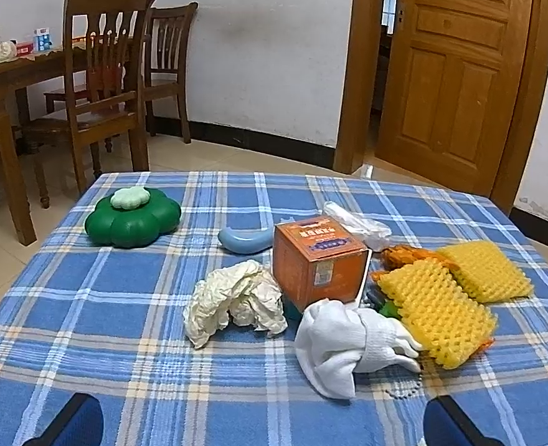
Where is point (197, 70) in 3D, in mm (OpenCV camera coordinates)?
(-465, -968, 2249)

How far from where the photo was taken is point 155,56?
7.494 ft

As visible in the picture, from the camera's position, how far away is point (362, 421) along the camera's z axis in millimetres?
195

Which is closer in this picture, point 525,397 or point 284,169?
point 525,397

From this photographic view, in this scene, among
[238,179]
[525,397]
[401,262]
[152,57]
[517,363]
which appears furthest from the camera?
[152,57]

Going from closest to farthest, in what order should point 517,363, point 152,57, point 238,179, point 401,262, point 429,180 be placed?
point 517,363
point 401,262
point 238,179
point 429,180
point 152,57

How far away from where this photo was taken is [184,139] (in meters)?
2.410

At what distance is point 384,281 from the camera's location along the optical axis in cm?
25.3

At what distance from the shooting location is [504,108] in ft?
5.519

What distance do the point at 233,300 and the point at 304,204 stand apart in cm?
21.4

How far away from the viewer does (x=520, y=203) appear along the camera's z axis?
1638mm

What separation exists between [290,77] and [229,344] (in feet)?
6.506

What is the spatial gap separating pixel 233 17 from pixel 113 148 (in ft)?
3.644

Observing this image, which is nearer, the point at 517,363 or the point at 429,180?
the point at 517,363

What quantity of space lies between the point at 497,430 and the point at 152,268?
292mm

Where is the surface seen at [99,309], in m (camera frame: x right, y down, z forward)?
(-0.132, 0.062, 0.264)

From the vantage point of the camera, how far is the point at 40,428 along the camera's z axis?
0.558ft

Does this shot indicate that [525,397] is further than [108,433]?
Yes

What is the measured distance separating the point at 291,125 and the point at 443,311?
200.9 centimetres

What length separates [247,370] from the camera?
0.227 m

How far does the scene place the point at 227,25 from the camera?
79.89 inches

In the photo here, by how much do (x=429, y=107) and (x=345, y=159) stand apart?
601 millimetres

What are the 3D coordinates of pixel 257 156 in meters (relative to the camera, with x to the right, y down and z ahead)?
(-0.096, -0.398, 2.257)
